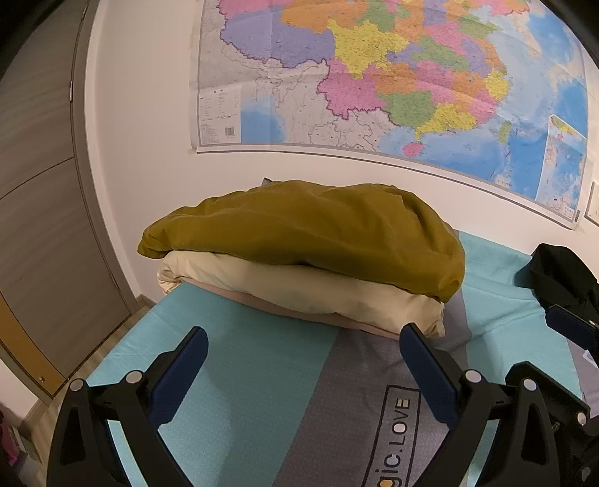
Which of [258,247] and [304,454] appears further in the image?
[258,247]

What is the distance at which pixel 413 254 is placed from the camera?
208 millimetres

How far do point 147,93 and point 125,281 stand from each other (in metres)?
0.973

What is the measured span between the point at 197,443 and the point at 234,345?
11.2 centimetres

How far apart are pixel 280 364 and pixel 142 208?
0.862 meters

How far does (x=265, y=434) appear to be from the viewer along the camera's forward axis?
143 mm

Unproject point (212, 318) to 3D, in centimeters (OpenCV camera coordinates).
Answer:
(-10.1, 8.6, 25.0)

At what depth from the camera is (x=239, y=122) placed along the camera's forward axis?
1.548 feet

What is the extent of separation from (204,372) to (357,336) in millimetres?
160

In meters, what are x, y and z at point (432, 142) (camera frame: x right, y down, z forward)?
(0.232, -0.182, 0.341)

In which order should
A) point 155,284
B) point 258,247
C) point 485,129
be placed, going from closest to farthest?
1. point 258,247
2. point 485,129
3. point 155,284

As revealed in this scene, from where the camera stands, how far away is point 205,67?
438 millimetres

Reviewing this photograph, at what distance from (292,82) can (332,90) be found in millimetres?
83

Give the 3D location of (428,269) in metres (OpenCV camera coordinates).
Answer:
(0.122, 0.023, 0.199)

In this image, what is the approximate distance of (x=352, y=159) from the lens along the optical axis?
421 millimetres

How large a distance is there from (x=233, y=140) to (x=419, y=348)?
1.788 ft

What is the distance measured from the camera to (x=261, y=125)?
1.497ft

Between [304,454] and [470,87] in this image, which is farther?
[470,87]

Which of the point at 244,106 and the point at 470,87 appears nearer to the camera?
the point at 470,87

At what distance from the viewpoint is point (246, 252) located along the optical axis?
0.243 meters

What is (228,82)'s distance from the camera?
43.5 centimetres

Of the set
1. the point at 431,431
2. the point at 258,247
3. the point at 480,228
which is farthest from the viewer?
the point at 480,228

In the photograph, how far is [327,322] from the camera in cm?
24.1
